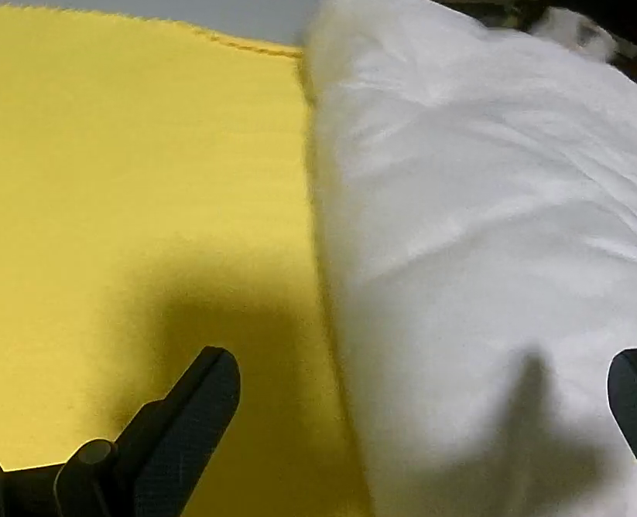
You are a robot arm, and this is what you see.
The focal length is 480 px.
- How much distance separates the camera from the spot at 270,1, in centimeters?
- Close to 37.9 centimeters.
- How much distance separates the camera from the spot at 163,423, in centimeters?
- Close to 8.7 centimeters.
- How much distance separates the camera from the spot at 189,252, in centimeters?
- Close to 24.0 centimeters.
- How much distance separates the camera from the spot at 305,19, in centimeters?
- Close to 37.8 centimeters.
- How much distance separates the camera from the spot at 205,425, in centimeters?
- Close to 9.9 centimeters.
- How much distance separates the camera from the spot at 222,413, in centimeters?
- Close to 10.8 centimeters.
